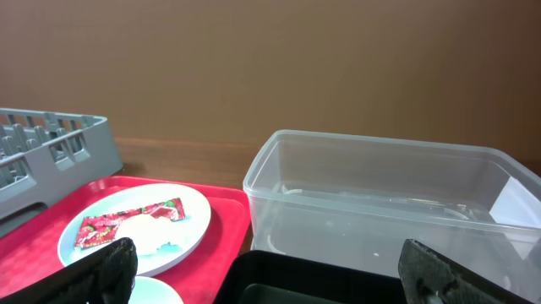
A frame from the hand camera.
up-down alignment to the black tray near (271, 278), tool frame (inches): 6.8 down
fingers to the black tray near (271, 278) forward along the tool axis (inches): 5.4
